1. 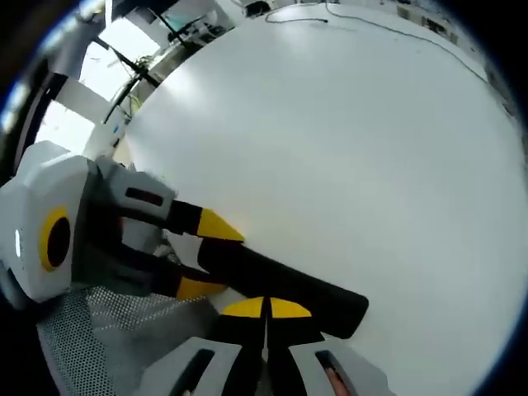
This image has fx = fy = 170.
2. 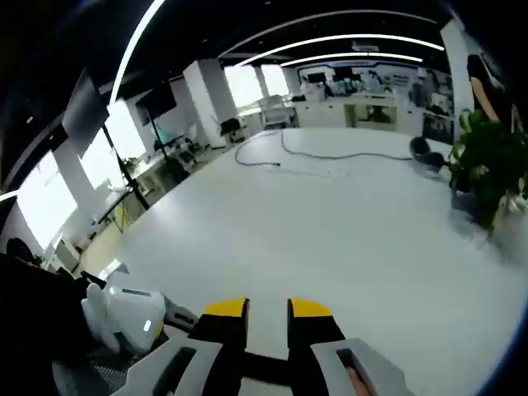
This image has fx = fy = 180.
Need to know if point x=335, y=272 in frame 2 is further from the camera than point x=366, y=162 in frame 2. No
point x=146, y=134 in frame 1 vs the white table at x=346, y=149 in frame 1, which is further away Point x=146, y=134 in frame 1
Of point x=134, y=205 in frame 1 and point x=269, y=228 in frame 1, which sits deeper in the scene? Point x=269, y=228 in frame 1
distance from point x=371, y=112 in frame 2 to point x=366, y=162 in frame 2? Approx. 3.399 m
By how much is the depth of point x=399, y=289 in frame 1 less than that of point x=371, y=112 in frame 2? 2.737 m
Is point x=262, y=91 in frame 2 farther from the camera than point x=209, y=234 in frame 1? Yes
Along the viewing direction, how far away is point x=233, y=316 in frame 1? Approx. 0.077 m
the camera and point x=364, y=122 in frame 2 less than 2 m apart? No
